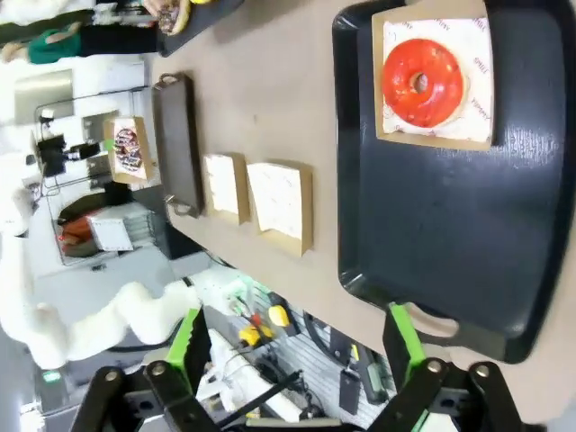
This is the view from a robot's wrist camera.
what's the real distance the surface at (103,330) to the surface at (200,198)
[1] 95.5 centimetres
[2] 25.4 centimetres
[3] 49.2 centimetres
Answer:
3
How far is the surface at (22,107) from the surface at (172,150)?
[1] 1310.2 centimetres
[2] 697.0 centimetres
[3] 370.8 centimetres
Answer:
3
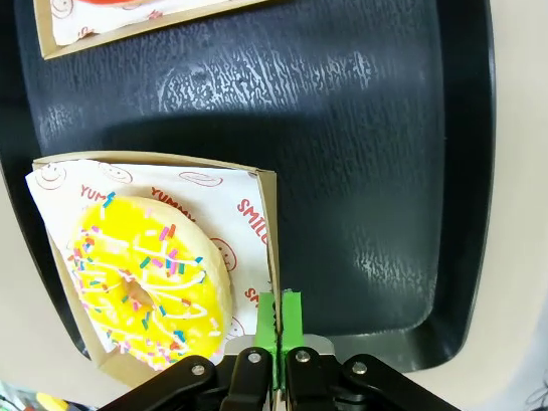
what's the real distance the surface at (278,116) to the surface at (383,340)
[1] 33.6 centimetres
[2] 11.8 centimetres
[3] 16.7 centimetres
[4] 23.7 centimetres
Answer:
3
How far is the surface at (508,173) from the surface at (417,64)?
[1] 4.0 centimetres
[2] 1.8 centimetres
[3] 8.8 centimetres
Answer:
3
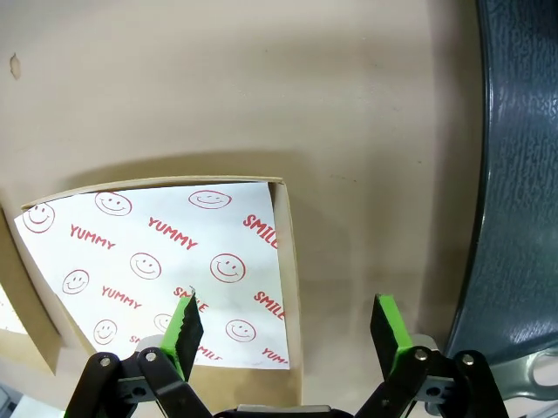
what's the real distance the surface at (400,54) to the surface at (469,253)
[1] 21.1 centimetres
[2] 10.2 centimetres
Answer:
2
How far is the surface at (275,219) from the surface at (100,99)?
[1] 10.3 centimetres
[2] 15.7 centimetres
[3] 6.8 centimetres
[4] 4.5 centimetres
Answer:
1
